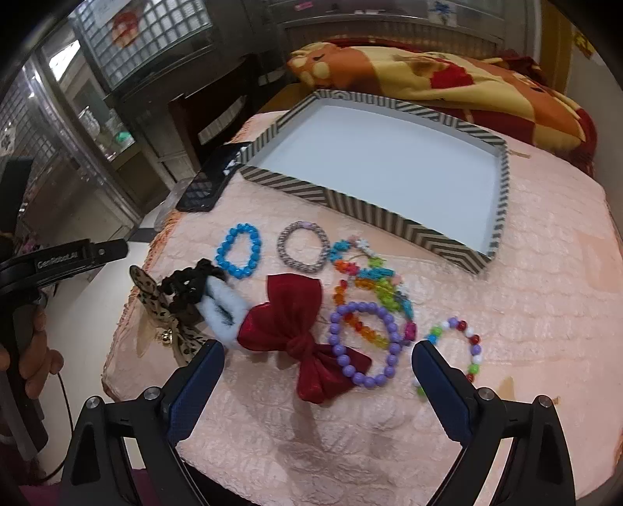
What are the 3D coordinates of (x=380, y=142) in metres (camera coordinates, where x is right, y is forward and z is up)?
(0.096, 0.301, 0.194)

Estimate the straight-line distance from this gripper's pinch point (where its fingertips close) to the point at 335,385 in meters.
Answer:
0.055

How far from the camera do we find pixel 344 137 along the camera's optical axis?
0.313 m

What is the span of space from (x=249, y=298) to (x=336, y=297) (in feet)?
0.272

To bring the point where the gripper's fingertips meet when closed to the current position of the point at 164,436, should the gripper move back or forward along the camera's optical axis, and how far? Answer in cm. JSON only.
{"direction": "back", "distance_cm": 8.2}

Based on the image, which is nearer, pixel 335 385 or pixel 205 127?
pixel 335 385

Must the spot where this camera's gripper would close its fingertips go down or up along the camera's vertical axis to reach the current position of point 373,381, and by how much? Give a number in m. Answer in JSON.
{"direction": "down", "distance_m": 0.043}

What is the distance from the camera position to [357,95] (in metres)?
0.309

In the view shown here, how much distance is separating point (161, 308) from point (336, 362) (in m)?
0.183

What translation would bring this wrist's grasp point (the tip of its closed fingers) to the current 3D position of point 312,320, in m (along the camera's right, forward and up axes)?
(-0.003, 0.053, 0.002)

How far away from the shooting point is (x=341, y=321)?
198 mm

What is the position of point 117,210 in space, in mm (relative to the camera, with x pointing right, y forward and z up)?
(-1575, 1398, 525)

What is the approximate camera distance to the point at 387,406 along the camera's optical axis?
0.160 m

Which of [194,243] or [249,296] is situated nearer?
[249,296]

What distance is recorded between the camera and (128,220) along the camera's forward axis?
1529mm

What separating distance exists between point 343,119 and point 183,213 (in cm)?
29.1

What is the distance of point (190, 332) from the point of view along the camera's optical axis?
0.203 meters

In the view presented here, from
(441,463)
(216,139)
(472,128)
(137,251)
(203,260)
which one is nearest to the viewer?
(441,463)

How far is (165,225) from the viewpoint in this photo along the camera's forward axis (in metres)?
0.311

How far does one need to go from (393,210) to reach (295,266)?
0.395 ft

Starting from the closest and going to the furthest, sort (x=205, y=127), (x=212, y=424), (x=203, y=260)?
(x=212, y=424) → (x=203, y=260) → (x=205, y=127)

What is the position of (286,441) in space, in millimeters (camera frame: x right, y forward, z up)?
(-22, 158, -133)

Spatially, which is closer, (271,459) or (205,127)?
(271,459)

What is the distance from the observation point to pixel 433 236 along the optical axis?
19.2 centimetres

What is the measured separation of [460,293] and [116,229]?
223.8 cm

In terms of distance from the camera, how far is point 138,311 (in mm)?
240

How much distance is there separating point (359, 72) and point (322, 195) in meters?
0.254
